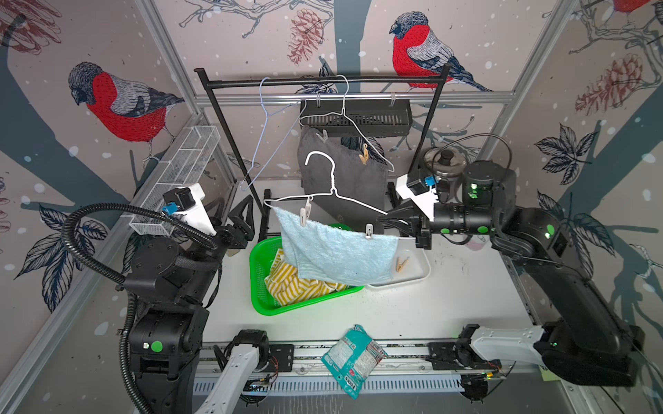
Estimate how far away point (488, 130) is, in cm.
107.2
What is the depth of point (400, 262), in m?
0.938
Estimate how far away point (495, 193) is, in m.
0.376
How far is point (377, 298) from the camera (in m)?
0.870
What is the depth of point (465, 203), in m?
0.415
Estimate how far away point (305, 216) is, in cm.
57.2
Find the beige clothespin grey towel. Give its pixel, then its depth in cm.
(325, 137), 81.7 cm
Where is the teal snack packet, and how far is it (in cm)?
(356, 357), 71.7 cm
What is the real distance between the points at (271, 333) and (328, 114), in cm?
71.7
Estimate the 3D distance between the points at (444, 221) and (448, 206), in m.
0.030
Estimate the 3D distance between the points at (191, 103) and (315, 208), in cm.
62.7
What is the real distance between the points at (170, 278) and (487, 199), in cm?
46.5
